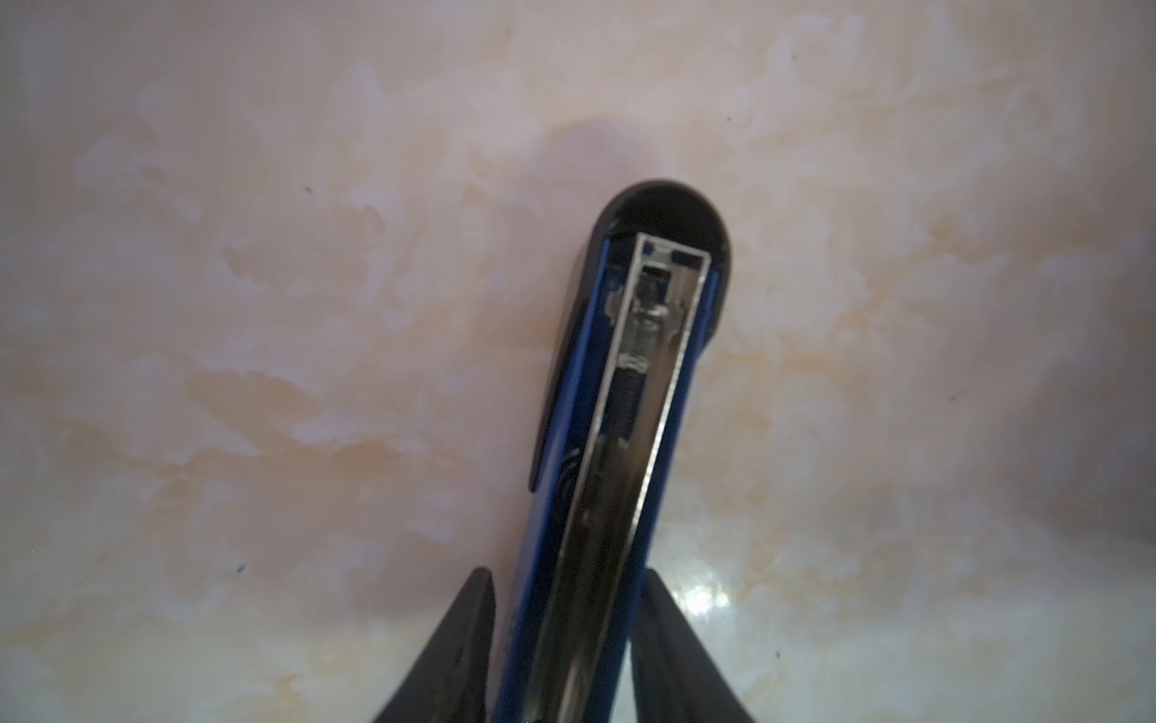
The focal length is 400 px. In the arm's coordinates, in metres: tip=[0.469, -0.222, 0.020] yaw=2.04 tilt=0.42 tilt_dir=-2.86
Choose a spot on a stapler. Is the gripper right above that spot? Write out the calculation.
Stapler: at (625, 407)
Going straight down, the gripper lands at: (559, 595)
Error right in the picture ≈ 0.011 m
Error up in the picture ≈ 0.044 m
Picture right, in the arm's axes = (cos(yaw), sin(yaw)) = (cos(2.04), sin(2.04)) = (-0.452, 0.892)
Picture up, in the arm's axes = (-sin(yaw), cos(yaw)) = (-0.892, -0.452)
Move = error right × picture right + error up × picture up = 0.011 × (-0.452, 0.892) + 0.044 × (-0.892, -0.452) = (-0.044, -0.010) m
Goal = tip + move = (0.469, -0.222) + (-0.044, -0.010) = (0.425, -0.232) m
Distance to move = √((-0.044)² + (-0.010)²) = 0.045 m
Lined up (within 0.02 m)? 0.045 ≥ 0.02, so no
